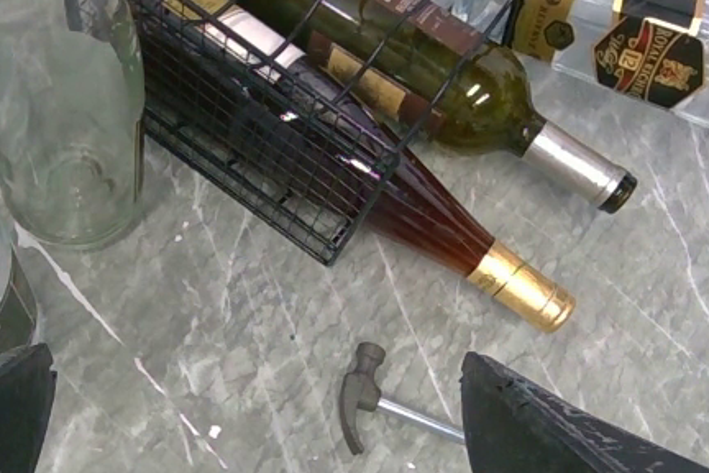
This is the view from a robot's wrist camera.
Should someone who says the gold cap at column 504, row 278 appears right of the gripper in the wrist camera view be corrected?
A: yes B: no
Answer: B: no
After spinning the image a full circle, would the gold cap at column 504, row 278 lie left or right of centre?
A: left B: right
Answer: B: right
